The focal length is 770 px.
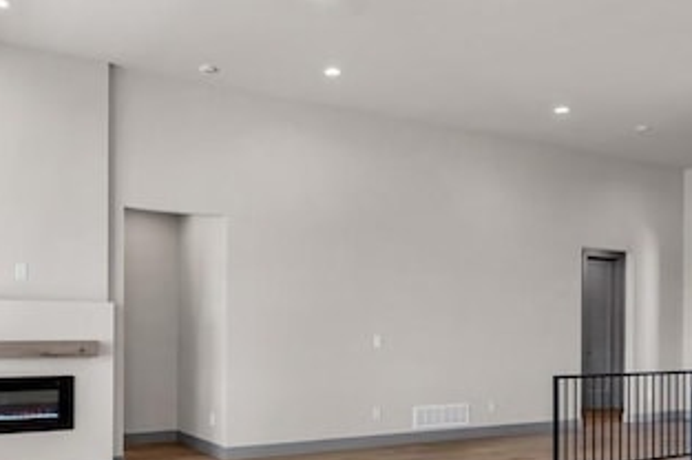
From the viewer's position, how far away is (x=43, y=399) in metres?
5.98

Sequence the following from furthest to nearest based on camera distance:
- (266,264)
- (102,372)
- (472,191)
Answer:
(472,191)
(266,264)
(102,372)

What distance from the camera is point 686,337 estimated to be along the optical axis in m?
10.6

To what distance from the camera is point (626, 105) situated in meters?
8.04

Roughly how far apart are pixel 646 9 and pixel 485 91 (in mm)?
2104

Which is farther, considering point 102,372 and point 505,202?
point 505,202

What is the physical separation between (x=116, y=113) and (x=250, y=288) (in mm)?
2012

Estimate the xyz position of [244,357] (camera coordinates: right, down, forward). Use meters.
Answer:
(-0.98, 1.22, 7.28)

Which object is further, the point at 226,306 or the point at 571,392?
the point at 571,392

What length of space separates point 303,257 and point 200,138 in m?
1.55

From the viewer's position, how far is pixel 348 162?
819 centimetres

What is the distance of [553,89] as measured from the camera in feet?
24.8

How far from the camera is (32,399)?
233 inches

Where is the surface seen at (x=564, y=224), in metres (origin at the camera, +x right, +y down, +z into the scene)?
(2.71, -0.04, 9.83)

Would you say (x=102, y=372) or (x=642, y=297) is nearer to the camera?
(x=102, y=372)

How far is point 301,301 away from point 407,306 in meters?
1.33

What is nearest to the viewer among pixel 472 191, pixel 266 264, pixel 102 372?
pixel 102 372

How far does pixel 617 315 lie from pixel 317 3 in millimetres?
6960

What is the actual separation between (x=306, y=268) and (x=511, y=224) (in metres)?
2.89

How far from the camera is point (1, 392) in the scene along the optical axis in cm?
579

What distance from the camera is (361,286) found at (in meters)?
8.10

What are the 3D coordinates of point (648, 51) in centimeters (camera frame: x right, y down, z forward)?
(242, -140, 654)

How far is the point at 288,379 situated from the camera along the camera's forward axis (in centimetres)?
750
